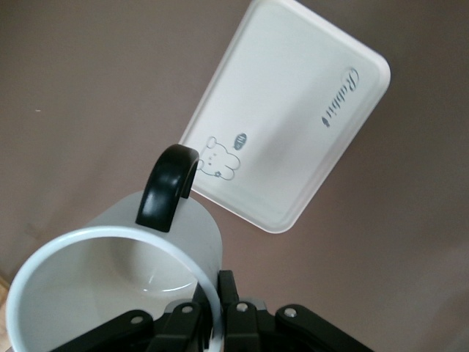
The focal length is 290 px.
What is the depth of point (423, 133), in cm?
41.7
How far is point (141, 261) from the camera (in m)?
0.201
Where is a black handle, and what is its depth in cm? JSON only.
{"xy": [169, 187], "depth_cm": 12.1}
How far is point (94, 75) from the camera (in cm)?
43.2
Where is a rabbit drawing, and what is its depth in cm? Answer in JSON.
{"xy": [218, 161], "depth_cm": 44.9}
